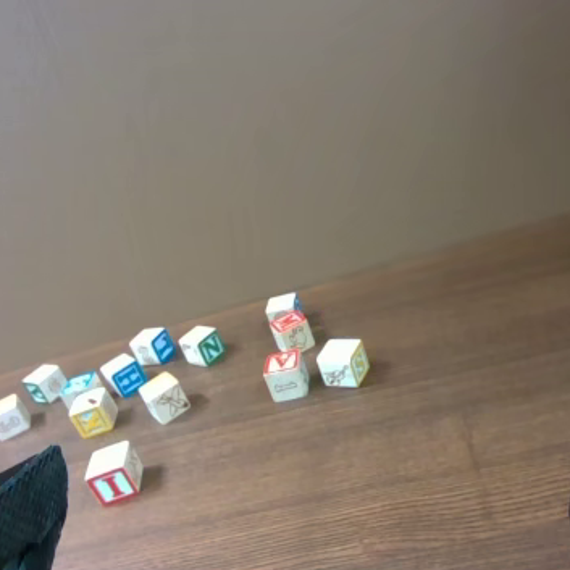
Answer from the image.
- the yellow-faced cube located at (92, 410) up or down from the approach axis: Down.
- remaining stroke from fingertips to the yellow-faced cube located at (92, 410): 31.4 cm.
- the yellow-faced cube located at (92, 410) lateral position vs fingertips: 20.9 cm left.
